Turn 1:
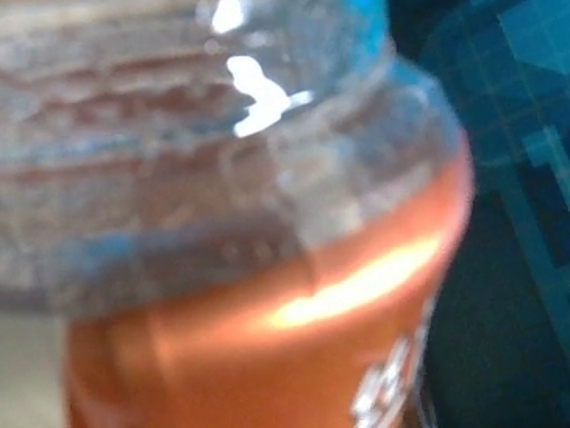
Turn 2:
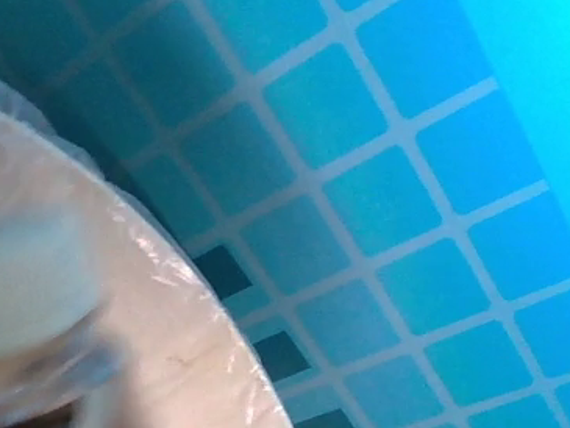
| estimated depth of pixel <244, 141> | 209 mm |
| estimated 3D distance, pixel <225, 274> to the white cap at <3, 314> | 82 mm |
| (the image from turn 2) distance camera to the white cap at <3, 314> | 181 mm |
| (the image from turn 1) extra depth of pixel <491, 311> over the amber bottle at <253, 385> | 644 mm |
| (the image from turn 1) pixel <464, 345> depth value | 702 mm |
